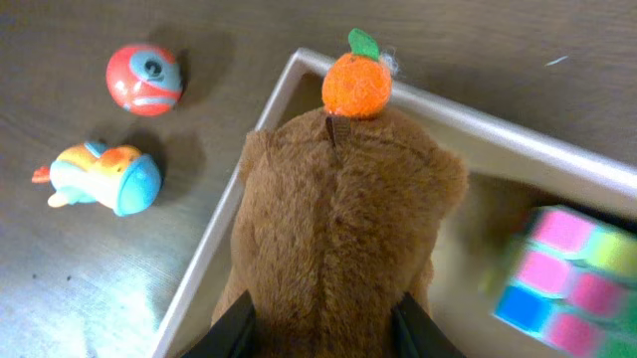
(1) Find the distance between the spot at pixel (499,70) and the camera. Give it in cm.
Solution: 21.1 centimetres
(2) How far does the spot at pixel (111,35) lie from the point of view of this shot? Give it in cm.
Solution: 35.6 centimetres
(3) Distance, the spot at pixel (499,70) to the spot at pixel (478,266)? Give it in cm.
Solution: 12.8 centimetres
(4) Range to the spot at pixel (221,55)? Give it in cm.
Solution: 29.7 centimetres
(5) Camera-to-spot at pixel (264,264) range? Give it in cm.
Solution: 7.9 centimetres
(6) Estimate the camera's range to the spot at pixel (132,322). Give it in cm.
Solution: 29.4 centimetres
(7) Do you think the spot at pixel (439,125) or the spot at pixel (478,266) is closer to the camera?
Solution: the spot at pixel (439,125)
